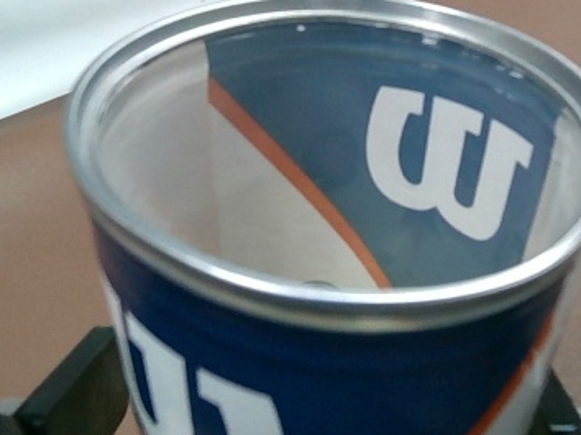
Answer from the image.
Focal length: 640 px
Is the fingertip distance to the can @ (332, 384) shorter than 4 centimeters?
nope
